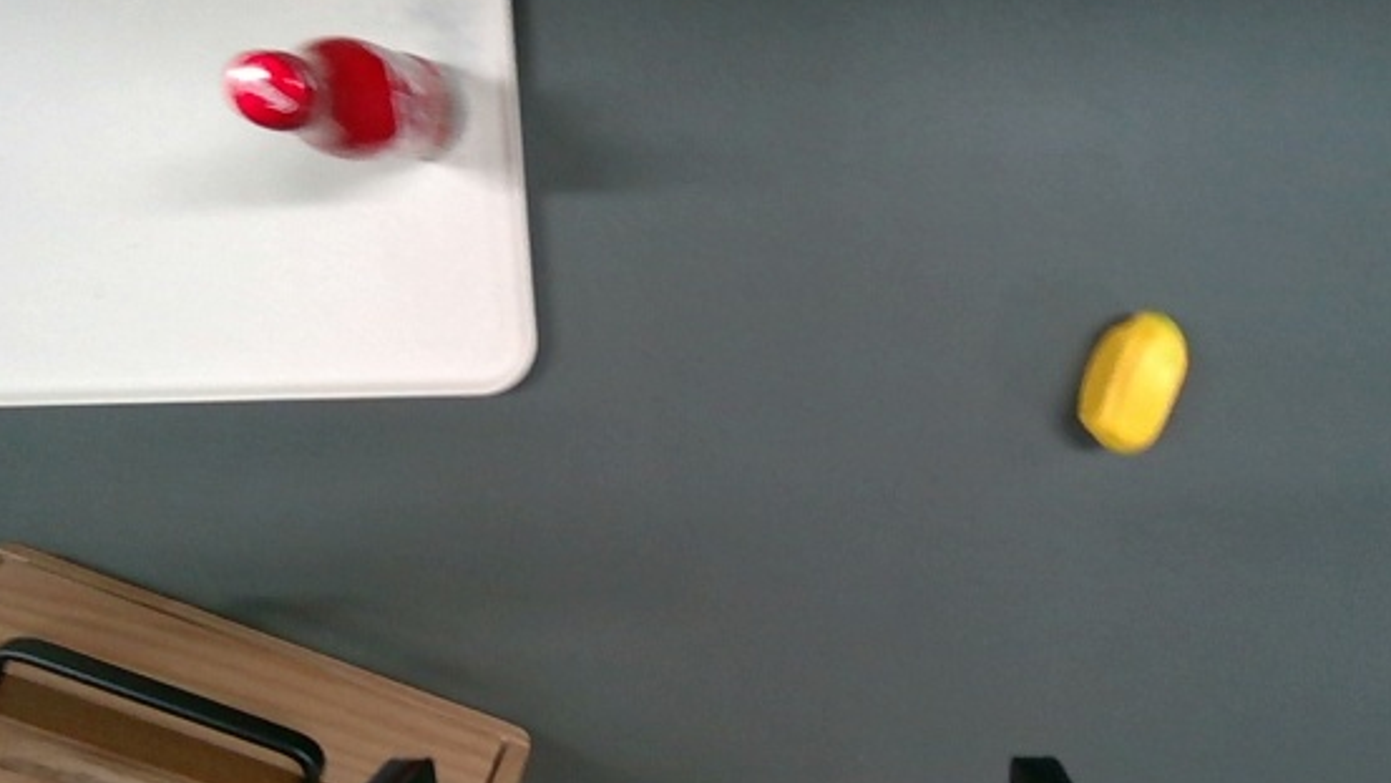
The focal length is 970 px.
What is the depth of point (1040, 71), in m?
0.542
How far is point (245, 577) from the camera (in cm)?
59.6
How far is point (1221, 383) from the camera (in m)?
0.603
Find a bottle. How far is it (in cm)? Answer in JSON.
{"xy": [363, 101], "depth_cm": 39.7}
